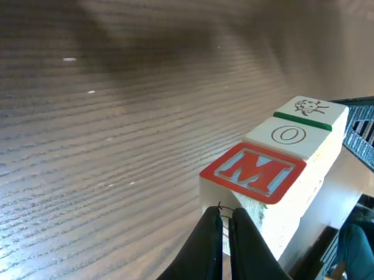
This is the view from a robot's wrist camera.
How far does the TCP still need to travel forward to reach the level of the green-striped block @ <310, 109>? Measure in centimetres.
6.3
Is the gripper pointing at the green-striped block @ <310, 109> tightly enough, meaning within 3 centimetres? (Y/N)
N
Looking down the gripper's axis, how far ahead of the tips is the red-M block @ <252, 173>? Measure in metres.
0.013
